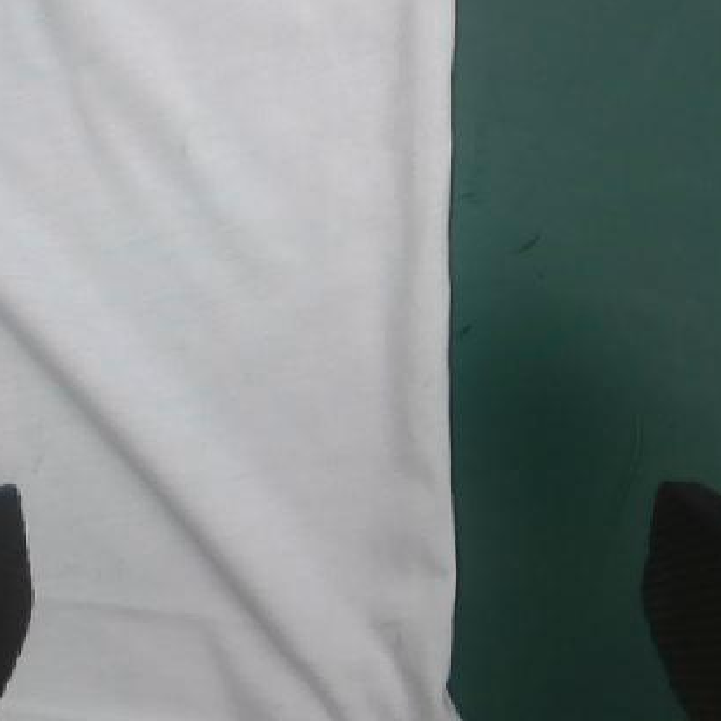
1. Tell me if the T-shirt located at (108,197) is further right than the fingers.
No.
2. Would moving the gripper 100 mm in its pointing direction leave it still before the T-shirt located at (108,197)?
Yes.
